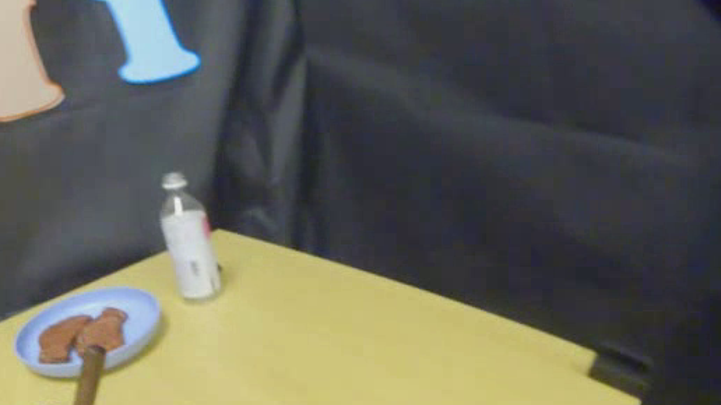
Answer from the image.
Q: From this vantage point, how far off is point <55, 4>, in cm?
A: Estimated at 67.5 cm.
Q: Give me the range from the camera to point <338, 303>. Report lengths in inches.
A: Looks like 22.9 in.
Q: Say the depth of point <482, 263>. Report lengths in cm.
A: 99.5 cm.
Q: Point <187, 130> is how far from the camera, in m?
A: The depth is 0.886 m.
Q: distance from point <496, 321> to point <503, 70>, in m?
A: I'd say 0.618 m.
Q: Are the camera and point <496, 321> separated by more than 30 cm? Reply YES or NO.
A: YES
